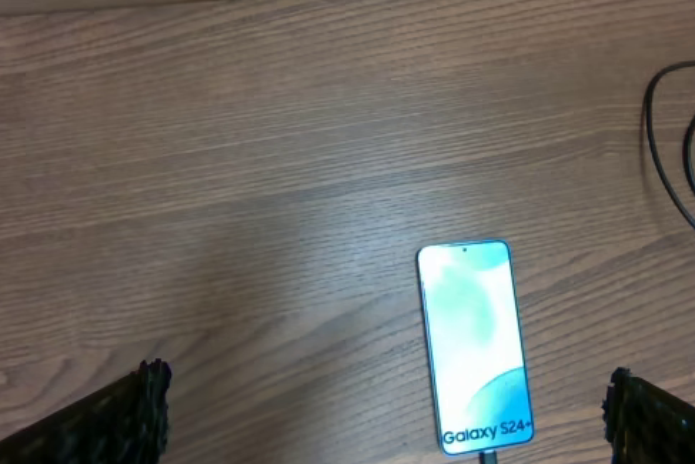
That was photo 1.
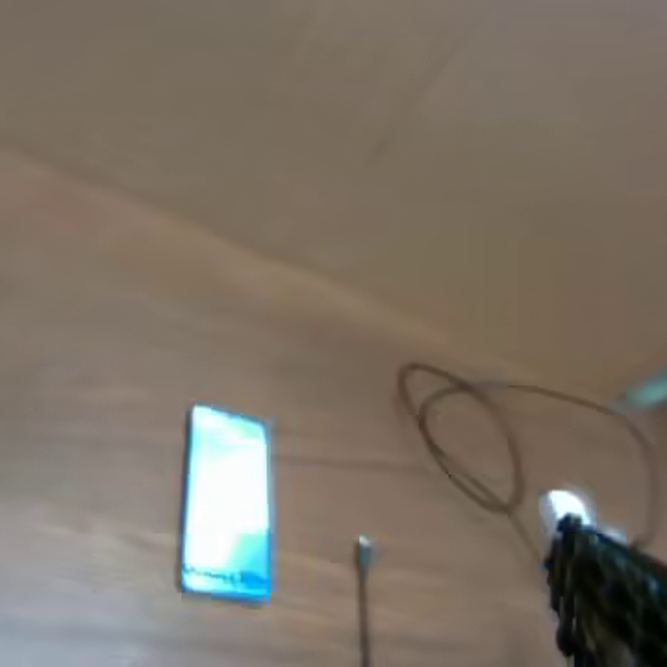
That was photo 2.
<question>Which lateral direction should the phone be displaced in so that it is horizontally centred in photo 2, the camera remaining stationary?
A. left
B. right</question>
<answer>B</answer>
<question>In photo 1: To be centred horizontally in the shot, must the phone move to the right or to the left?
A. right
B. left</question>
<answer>B</answer>
